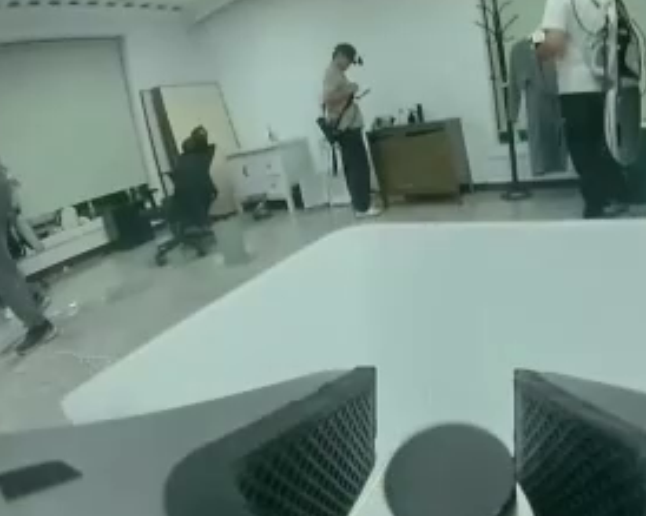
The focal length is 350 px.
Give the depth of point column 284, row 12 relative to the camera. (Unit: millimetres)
3372
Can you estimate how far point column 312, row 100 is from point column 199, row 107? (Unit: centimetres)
155.1
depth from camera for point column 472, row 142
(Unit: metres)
2.743
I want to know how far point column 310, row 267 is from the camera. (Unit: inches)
30.4
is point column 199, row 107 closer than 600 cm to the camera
yep
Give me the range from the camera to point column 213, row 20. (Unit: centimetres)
400.7
